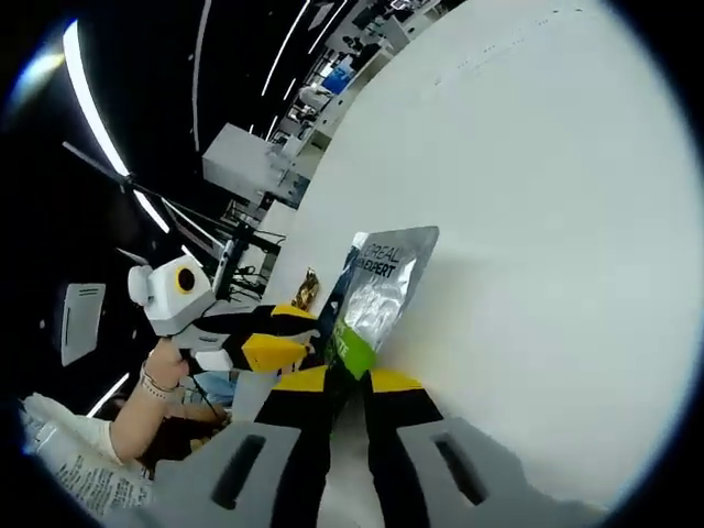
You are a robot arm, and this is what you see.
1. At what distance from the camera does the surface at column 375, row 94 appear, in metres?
That's 0.470 metres.
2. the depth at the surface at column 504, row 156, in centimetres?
Approximately 9.5 centimetres.
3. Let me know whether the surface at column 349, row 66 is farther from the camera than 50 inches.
Yes
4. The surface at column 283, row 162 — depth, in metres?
The depth is 3.549 metres.
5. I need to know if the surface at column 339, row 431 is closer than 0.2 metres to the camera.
Yes
